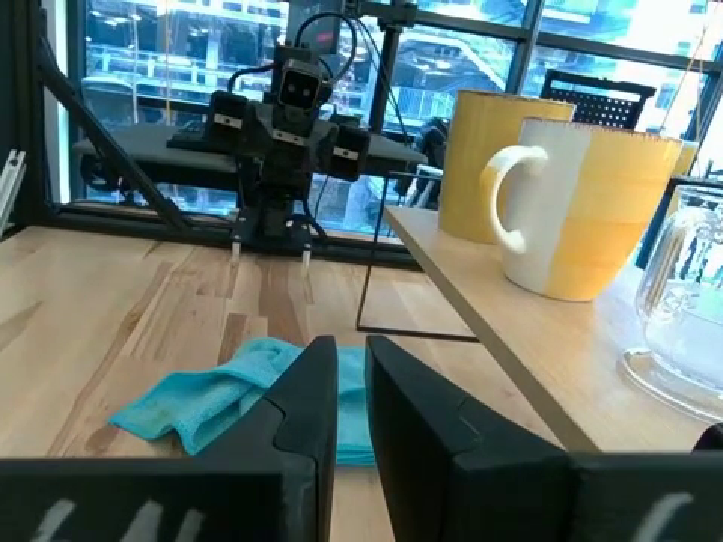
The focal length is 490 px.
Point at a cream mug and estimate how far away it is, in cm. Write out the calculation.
Location: (588, 181)
Endpoints: (521, 285), (600, 126)
Size in pixels = sqrt((600 - 521)**2 + (285 - 126)**2) = 178 px
True size ~ 10.4 cm
Depth = focal length * true size / size in pixels = 490 * 10.4 / 178 = 28.6 cm
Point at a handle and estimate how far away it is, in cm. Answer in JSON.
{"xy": [517, 155], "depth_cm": 27.4}
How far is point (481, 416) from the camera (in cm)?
6.9
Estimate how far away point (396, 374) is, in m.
0.084
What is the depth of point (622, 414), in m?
0.189
